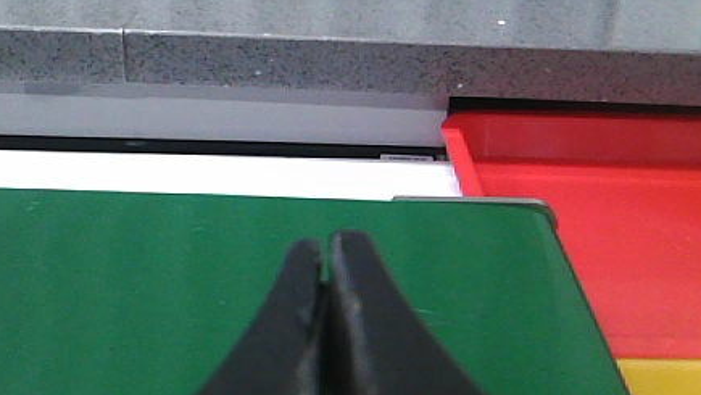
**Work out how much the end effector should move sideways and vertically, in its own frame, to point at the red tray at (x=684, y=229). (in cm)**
21.5 centimeters to the right / 18.6 centimeters down

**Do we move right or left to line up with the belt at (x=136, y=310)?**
left

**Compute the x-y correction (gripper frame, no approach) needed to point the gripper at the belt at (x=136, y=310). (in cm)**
7.6 centimeters to the left / 11.8 centimeters down

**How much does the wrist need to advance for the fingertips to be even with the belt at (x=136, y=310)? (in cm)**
about 15.7 centimeters

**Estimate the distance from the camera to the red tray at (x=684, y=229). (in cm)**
about 49.0 centimeters

